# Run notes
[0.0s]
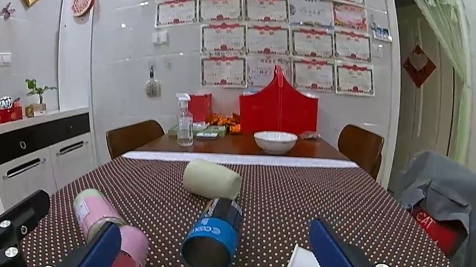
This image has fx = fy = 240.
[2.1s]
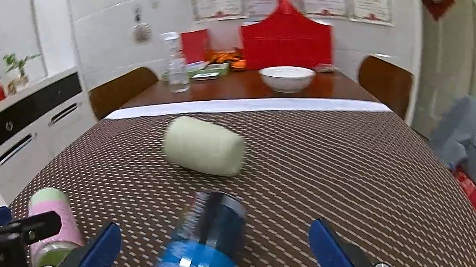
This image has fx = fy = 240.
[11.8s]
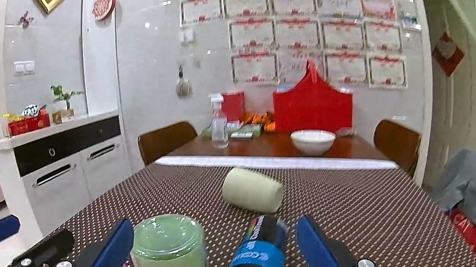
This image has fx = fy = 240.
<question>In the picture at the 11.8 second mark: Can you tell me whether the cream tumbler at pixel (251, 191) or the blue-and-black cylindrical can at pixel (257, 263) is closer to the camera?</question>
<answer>The blue-and-black cylindrical can</answer>
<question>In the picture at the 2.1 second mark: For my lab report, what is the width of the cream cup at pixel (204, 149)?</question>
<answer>Around 7.4 centimetres</answer>
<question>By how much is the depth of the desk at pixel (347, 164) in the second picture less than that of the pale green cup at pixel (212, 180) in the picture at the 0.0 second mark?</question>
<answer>13.6 centimetres</answer>
